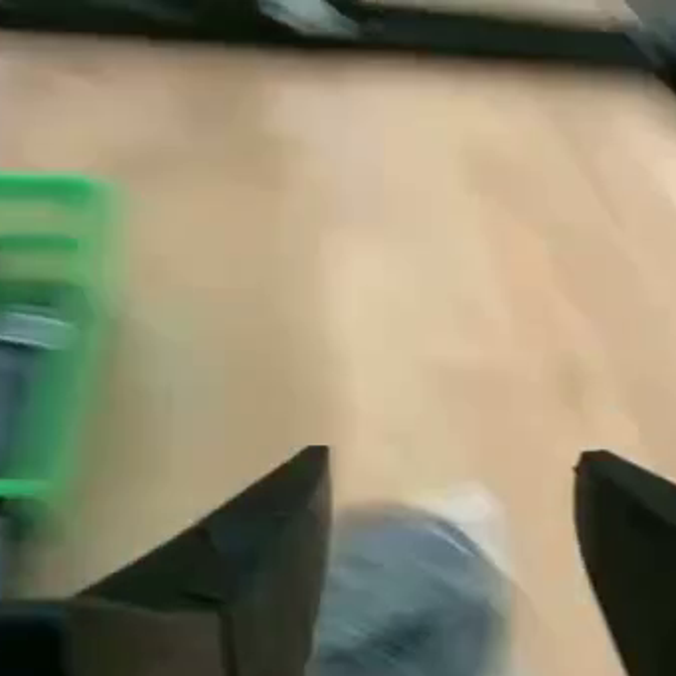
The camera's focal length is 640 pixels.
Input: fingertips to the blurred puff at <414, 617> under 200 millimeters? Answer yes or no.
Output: yes
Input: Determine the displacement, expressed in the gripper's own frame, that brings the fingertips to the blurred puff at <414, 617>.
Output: 2 millimeters to the left, 107 millimeters down, 81 millimeters forward
